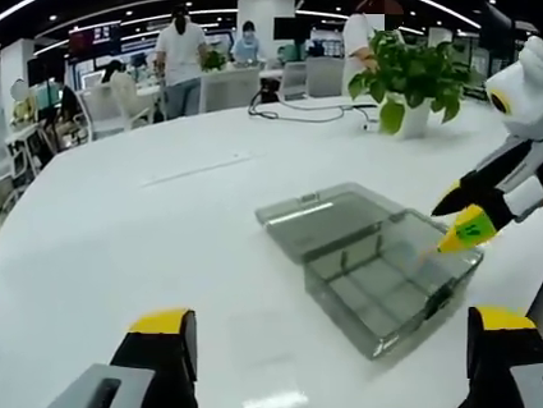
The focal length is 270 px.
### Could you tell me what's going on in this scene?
A clear, grey-tinted plastic case lies open on a white table, with black and yellow gripper parts around it. Behind it is a busy office with people, chairs and desks.

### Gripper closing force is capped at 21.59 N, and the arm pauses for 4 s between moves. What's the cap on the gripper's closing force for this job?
The gripper's closing force is capped at 21.59 N.

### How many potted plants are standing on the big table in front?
Just one.

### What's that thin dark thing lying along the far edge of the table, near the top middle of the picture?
A black cable.

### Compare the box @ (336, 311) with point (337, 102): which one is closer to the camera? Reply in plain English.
It looks like the box @ (336, 311) is nearer.

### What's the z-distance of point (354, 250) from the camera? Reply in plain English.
I'd say 28.6 cm.

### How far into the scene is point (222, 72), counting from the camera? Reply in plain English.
About 165.7 cm from the camera.

